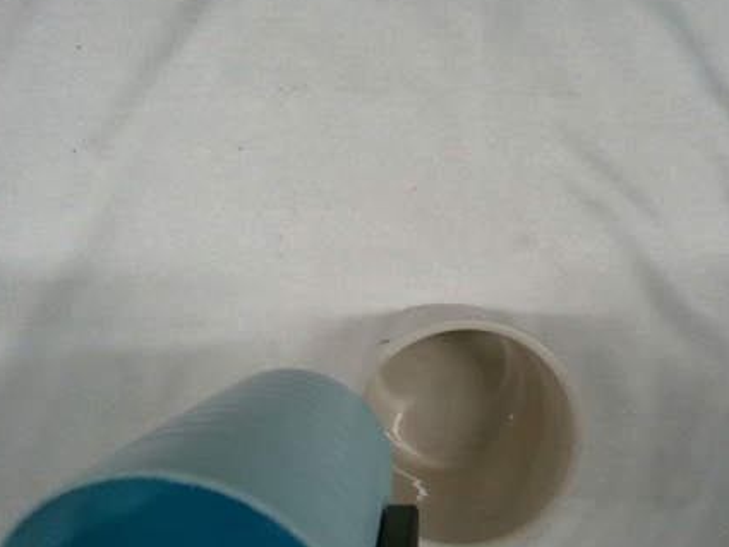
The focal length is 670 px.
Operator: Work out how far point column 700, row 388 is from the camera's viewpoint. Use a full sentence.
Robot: Measured from the camera, point column 700, row 388 is 13.0 inches away.
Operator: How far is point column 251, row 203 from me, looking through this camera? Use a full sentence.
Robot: The camera is separated from point column 251, row 203 by 13.0 inches.
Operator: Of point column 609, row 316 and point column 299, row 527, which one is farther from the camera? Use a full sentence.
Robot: Checking point column 299, row 527 against point column 609, row 316, the farther from the camera turns out to be point column 609, row 316.
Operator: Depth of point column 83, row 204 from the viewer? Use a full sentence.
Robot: Relative to the camera, point column 83, row 204 sits at a depth of 13.1 inches.
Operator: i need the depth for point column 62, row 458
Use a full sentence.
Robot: From the lens, point column 62, row 458 is about 13.4 inches away.
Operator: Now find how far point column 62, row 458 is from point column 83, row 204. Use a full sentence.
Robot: Measured in 3D, the distance from point column 83, row 204 to point column 62, row 458 is 5.0 inches.
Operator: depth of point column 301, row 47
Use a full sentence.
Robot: The camera is separated from point column 301, row 47 by 12.8 inches.
